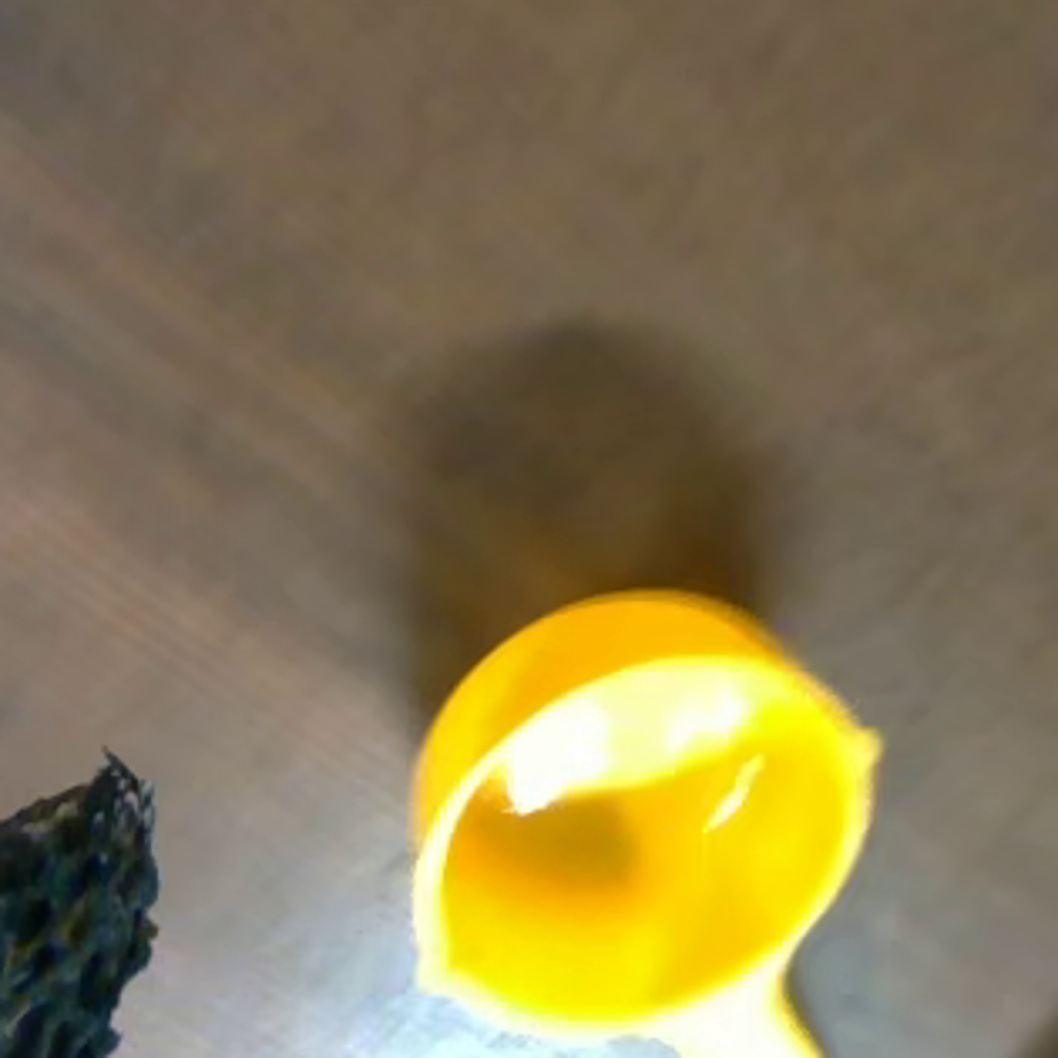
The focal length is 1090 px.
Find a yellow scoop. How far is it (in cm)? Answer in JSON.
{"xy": [643, 787], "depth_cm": 18.1}
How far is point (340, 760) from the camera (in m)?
0.170
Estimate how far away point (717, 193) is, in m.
0.166
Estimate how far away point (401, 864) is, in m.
0.177
